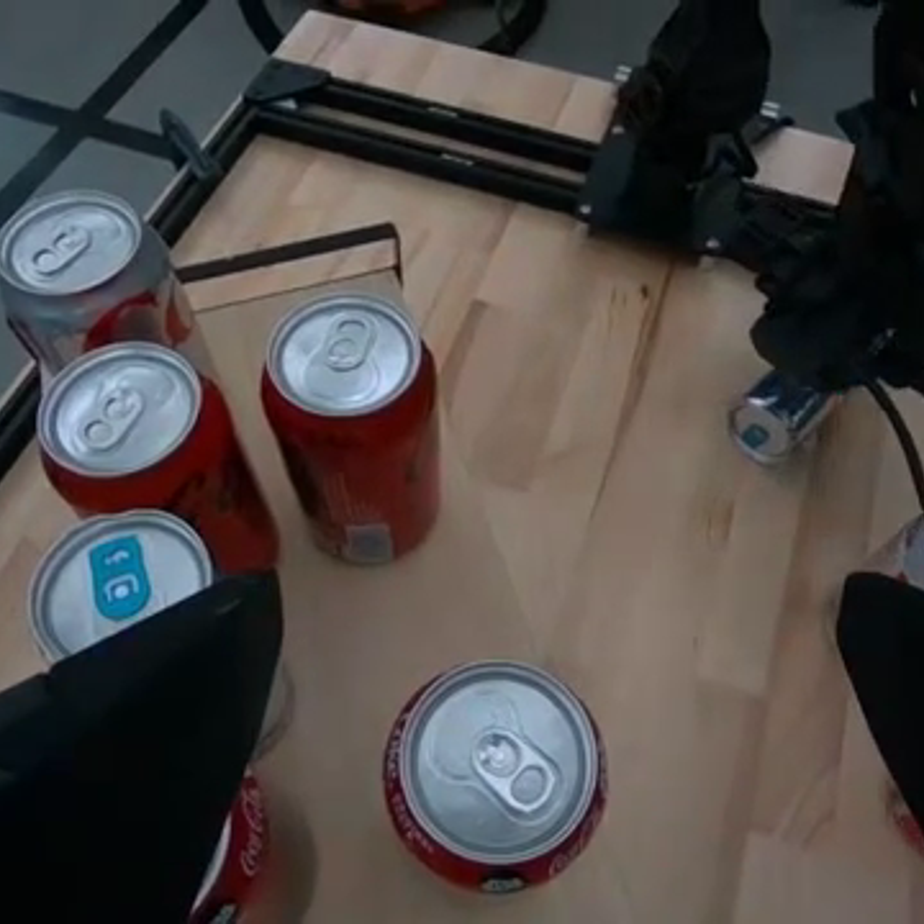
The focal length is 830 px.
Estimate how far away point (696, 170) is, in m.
0.65
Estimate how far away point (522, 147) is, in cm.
73.5
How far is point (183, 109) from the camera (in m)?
2.00
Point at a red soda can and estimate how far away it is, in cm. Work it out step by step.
Position in the image: (496, 758)
Edges: (383, 777), (607, 777)
Size in pixels = 607 - 383 = 224 px
True size ≈ 6.1 cm
Distance = focal length · true size / size in pixels = 830 · 6.1 / 224 = 22.6 cm
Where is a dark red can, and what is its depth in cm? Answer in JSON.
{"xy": [234, 876], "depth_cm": 21.6}
